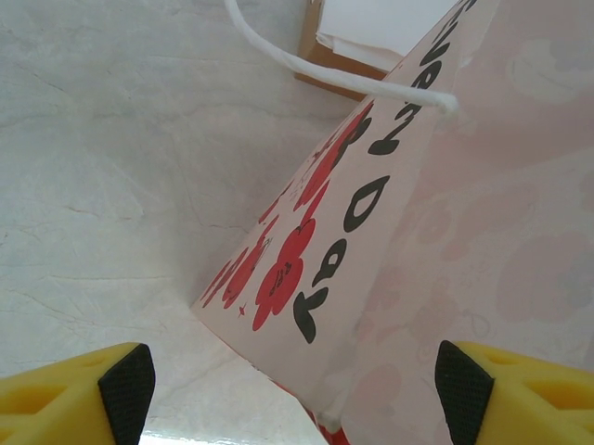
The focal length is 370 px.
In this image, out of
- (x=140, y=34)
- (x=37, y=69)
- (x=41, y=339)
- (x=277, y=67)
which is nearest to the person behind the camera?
(x=41, y=339)

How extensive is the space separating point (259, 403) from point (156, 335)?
104 millimetres

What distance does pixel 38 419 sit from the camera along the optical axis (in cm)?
5.7

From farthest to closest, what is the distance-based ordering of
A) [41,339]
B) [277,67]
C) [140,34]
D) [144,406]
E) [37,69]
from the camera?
[277,67] → [140,34] → [37,69] → [41,339] → [144,406]

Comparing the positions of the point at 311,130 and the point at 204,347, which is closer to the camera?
the point at 204,347

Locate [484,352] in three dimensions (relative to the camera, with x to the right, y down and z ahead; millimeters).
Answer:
(43, 29, 81)

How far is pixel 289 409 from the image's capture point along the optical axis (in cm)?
31.3

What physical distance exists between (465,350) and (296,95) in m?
0.330

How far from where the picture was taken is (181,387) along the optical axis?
0.289 m

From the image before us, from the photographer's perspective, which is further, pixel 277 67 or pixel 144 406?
pixel 277 67

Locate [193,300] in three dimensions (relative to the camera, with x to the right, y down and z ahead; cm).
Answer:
(-8.2, 6.4, 30.3)

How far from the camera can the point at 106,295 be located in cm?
28.3

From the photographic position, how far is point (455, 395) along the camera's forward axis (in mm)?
84

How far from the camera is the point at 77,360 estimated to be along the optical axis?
0.258 ft

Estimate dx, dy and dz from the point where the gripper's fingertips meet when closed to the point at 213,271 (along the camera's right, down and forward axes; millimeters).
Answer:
(-68, 5, 220)

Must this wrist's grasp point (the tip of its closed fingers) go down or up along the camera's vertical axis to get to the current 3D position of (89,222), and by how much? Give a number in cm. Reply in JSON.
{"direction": "up", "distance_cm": 3.7}

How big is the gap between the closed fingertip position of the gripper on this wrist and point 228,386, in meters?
0.236

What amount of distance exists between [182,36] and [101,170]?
148mm

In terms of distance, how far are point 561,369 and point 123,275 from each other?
0.288m

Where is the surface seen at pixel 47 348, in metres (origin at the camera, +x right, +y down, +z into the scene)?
(-0.179, 0.091, 0.264)

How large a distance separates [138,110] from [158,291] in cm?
15.7

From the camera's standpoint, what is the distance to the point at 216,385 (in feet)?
0.976

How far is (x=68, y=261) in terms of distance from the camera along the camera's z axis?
10.96 inches

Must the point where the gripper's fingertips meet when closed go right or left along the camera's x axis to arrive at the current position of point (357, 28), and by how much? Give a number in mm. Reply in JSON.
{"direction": "right", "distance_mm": 59}

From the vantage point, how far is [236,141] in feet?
1.114

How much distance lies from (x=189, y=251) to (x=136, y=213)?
0.053 m

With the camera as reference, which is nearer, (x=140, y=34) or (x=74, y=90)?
(x=74, y=90)
